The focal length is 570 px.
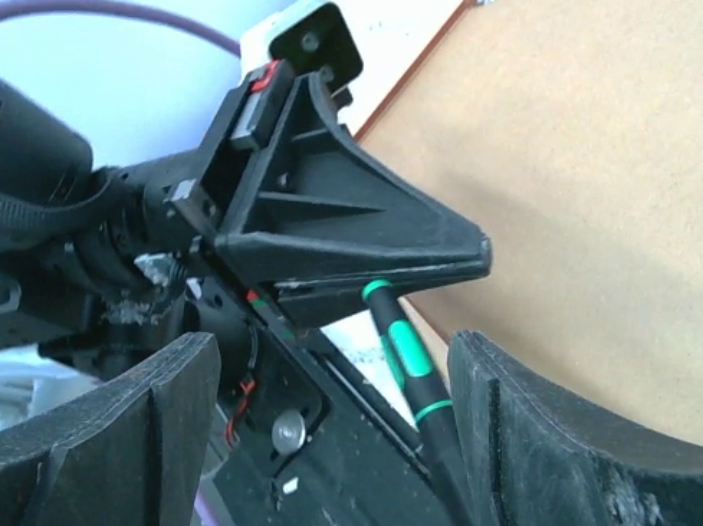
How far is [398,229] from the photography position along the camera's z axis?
0.188m

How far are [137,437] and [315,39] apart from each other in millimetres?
222

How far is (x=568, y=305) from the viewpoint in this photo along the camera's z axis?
0.303m

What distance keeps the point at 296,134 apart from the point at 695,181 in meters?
0.206

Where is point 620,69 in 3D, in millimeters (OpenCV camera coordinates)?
(159, -115, 332)

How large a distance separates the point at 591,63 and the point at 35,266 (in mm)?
331

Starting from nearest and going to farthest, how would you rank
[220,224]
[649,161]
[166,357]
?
[166,357], [220,224], [649,161]

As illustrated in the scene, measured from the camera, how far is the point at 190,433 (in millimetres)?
123

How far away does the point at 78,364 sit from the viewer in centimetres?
33.6

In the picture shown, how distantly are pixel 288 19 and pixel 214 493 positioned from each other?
0.330m

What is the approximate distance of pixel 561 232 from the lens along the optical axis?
32.0cm

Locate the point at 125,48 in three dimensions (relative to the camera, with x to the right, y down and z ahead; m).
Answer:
(-0.224, -0.214, 0.563)

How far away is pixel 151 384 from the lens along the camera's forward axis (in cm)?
10.5

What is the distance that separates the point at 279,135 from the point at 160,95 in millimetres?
442

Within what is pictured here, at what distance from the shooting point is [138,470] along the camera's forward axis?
3.73 inches

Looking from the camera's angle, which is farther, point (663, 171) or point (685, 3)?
point (685, 3)

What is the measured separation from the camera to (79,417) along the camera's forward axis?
89 millimetres

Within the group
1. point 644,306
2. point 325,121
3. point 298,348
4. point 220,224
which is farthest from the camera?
point 298,348

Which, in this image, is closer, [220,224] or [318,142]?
[220,224]

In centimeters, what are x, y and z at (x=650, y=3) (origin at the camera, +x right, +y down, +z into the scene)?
(17.8, -15.5, 33.5)

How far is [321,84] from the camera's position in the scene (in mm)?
240

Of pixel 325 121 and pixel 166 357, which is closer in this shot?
pixel 166 357

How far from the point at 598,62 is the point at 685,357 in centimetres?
18.6
